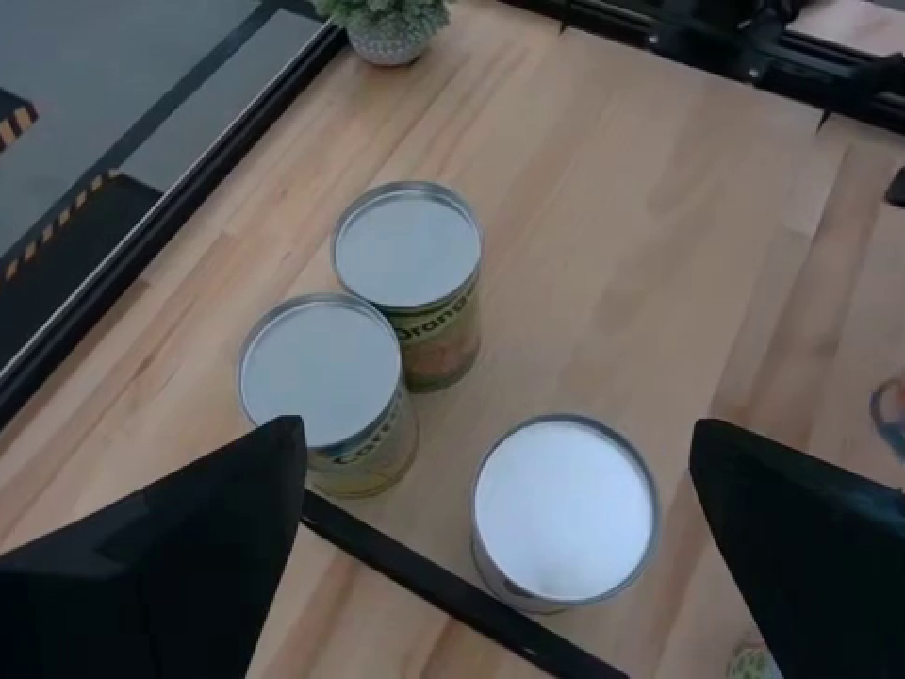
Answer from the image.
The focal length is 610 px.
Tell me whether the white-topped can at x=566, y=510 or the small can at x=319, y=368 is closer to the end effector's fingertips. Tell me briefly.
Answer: The white-topped can, it's closer.
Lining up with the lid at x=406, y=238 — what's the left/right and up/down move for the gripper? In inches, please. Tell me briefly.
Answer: Roughly 1.3 inches left and 0.3 inches up.
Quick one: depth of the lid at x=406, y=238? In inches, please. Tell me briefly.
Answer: The lid at x=406, y=238 sits about 10.8 inches away.
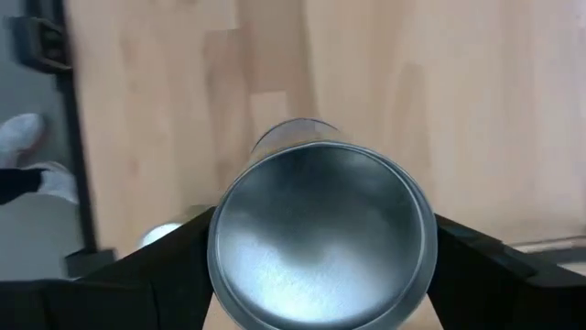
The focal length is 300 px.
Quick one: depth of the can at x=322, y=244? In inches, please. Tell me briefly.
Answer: The can at x=322, y=244 sits about 3.4 inches away.
